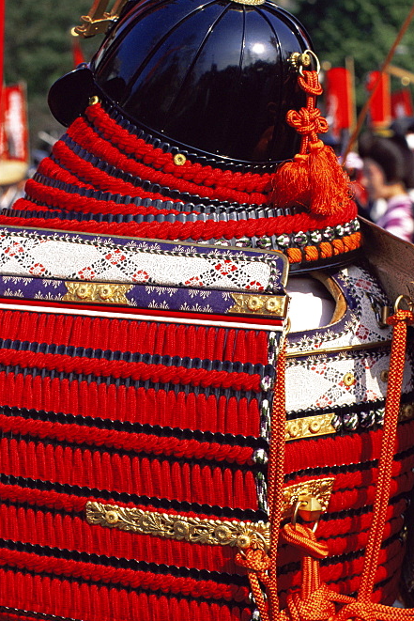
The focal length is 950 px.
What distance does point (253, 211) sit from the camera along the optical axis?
5.13ft

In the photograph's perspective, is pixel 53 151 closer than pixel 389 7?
Yes

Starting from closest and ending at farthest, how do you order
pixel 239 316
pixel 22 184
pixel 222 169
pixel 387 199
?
pixel 239 316, pixel 222 169, pixel 387 199, pixel 22 184

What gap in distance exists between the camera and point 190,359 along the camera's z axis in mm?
1340

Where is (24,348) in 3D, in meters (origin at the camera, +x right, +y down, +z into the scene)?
(-0.27, 0.06, 1.40)

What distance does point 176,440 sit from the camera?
4.37ft

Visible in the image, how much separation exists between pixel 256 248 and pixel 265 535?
426 mm

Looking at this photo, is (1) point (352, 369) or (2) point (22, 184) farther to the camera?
(2) point (22, 184)

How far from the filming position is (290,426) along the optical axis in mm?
1449

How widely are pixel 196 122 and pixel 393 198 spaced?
446 centimetres

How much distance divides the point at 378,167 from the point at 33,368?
202 inches

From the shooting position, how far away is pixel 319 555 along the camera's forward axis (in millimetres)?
1425

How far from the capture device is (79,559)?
1379 millimetres

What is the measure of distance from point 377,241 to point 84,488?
0.70 metres

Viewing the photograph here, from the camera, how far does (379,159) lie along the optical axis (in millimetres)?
6304

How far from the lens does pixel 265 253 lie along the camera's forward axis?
1380 mm

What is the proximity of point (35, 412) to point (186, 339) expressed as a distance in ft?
0.81

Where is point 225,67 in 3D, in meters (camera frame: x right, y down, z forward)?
(0.03, -0.40, 1.57)

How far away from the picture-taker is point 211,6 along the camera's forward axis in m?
1.61

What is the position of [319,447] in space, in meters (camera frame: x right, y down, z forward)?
(0.17, 0.21, 1.47)

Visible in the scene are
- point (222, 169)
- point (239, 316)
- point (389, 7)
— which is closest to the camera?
point (239, 316)

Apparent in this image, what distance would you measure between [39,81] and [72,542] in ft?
104
